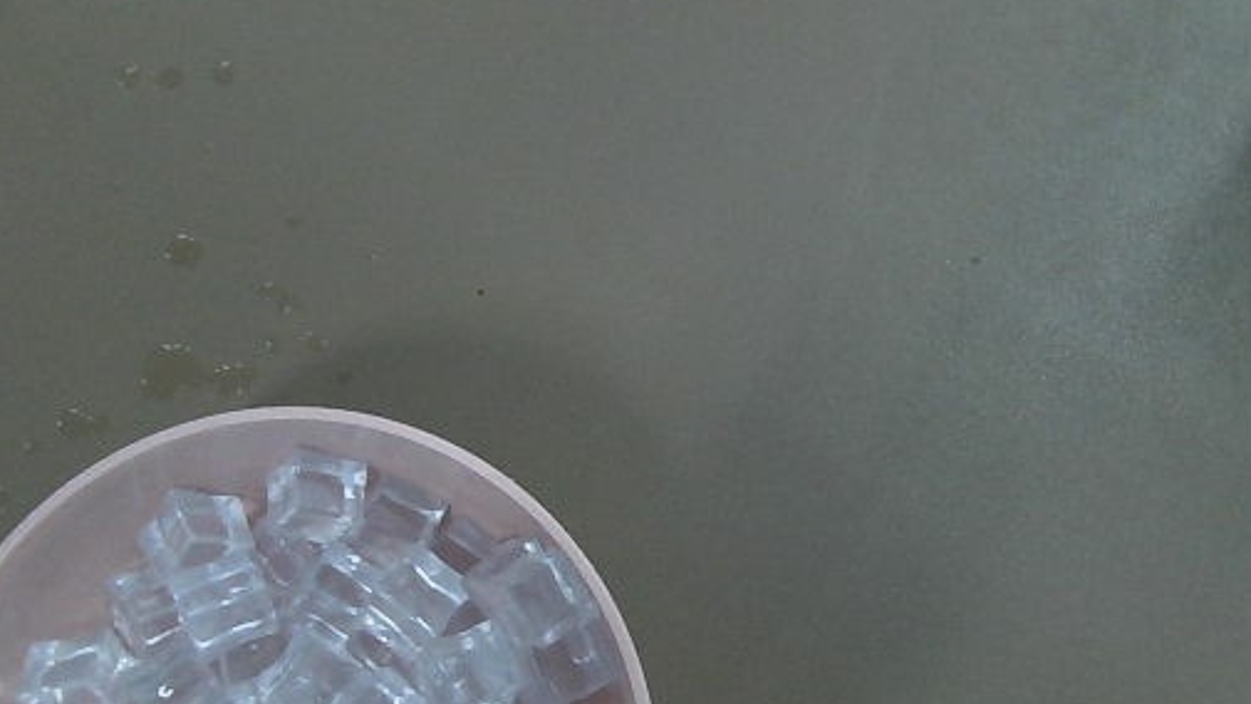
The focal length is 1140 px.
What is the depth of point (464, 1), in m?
0.42
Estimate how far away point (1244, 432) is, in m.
0.38
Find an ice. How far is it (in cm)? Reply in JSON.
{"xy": [318, 487], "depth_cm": 33.3}
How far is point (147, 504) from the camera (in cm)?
32.9
